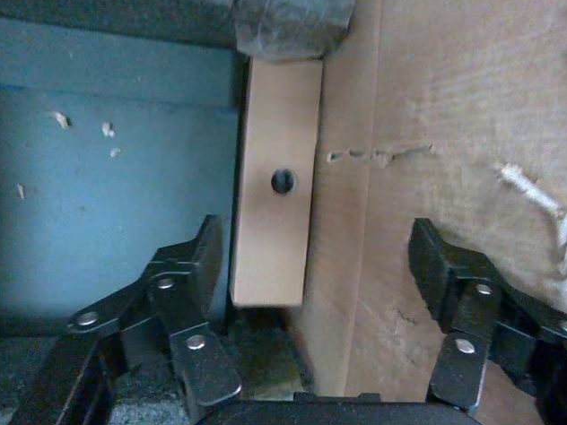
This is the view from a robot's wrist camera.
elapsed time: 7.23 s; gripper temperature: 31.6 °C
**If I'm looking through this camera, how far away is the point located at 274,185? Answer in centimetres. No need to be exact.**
about 27 centimeters

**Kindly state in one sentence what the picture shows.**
The picture shows a black two-fingered gripper positioned near a tan block with a round hole, which lies between a blue surface and worn brown cardboard.

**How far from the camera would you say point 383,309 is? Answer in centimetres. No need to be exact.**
about 18 centimeters

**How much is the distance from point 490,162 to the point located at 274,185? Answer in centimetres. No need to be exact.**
about 16 centimeters

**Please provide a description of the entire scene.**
A tan rectangular block with a dark round hole in its face lies between a blue surface on the left and brown cardboard on the right. The cardboard is torn in places, and a few pale scraps are scattered on the blue surface. Two black gripper fingers extend into view from the lower edge, and a piece of grey material is visible at the top.

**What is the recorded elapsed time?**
The recorded elapsed time is 7.23 s.

